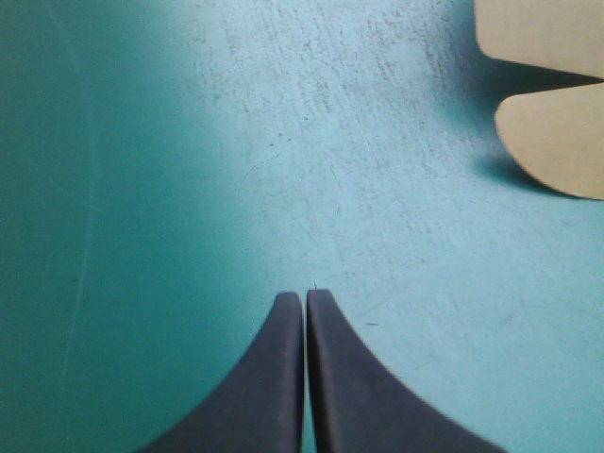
**Estimate the camera's range to the surface at (165, 284). (Unit: cm)**
37.4 cm

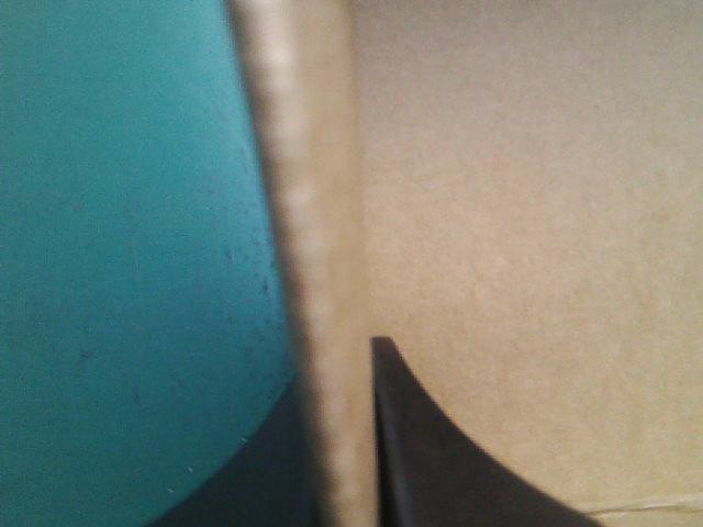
**Estimate the camera's range to the surface at (92, 445). (Unit: cm)**
27.3 cm

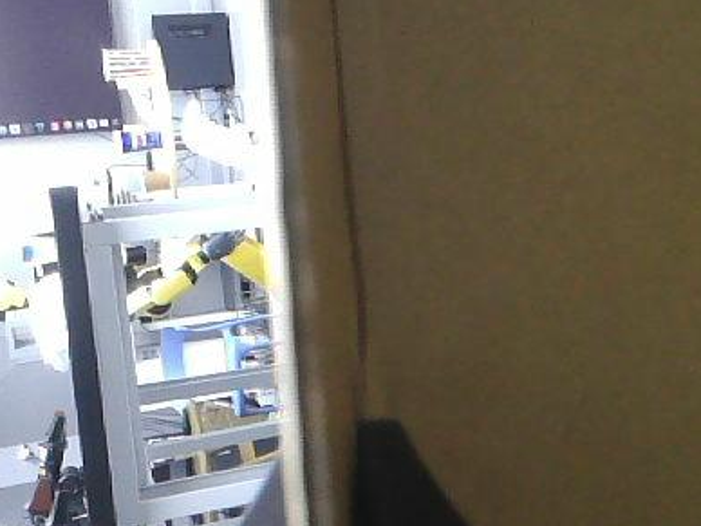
**Estimate the camera's range to the surface at (456, 523). (Unit: cm)**
9.0 cm

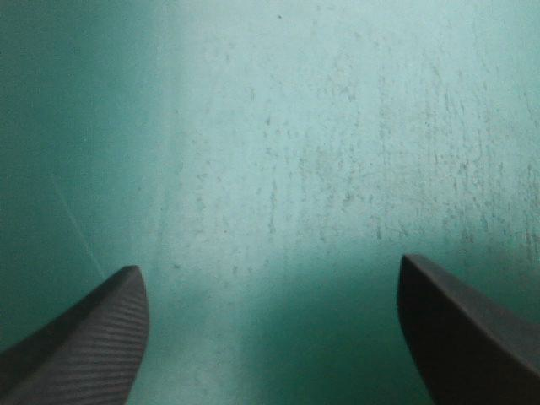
**Estimate the camera's range to the surface at (36, 278). (Unit: cm)**
21.8 cm

